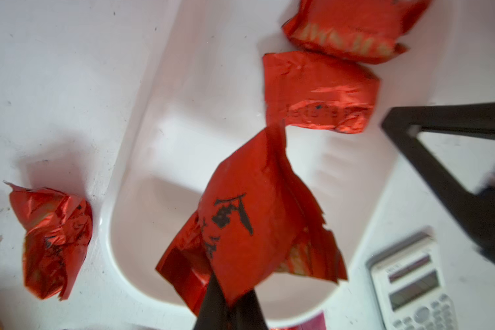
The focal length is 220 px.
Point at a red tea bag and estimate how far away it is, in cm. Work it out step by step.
Location: (322, 91)
Edge pixels: (265, 85), (376, 98)
Apparent size = √((376 - 265)² + (98 - 85)²) = 112 px
Real size ≈ 7.9 cm
Depth = focal length × real size / apparent size = 220 × 7.9 / 112 = 15.5 cm
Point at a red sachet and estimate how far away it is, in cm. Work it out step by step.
Location: (350, 21)
Edge pixels: (300, 3), (409, 30)
Apparent size = √((409 - 300)² + (30 - 3)²) = 112 px
Real size ≈ 7.9 cm
Depth = focal length × real size / apparent size = 220 × 7.9 / 112 = 15.5 cm
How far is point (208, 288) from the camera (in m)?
0.074
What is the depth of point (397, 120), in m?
0.143
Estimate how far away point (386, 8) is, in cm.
14.8
